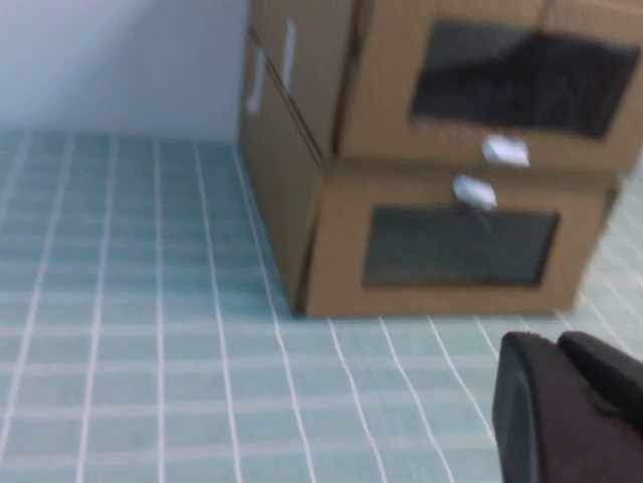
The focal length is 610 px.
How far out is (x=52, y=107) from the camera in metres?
0.763

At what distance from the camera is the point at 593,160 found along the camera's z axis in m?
0.507

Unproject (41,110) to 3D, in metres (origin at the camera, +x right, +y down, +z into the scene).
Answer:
(-0.339, -0.173, 0.761)

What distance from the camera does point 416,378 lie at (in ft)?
1.662

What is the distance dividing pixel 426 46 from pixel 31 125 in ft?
1.802

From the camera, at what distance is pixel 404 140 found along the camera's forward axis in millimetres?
464

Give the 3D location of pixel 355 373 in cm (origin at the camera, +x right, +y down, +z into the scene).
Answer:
(3.3, 10.1, 49.8)

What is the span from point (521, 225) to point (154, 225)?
35.8 centimetres

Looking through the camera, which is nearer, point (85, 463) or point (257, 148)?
point (85, 463)

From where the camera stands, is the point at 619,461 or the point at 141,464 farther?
the point at 141,464

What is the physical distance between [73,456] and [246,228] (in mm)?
316

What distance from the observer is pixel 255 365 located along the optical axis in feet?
1.589

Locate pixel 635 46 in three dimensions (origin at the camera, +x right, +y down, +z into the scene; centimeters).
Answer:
(24.1, -15.3, 46.2)

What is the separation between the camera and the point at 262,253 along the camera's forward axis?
62.1 cm

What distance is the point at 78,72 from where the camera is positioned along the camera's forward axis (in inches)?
29.48

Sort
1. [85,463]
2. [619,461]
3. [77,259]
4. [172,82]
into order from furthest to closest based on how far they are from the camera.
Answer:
[172,82], [77,259], [85,463], [619,461]

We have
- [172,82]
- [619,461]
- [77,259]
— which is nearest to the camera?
[619,461]

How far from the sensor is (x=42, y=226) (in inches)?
23.09

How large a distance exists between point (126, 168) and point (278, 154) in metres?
0.214

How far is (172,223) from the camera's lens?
0.635 metres

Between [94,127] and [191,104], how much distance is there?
126 millimetres

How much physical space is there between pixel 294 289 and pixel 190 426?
0.158 meters

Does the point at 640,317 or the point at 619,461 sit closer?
the point at 619,461
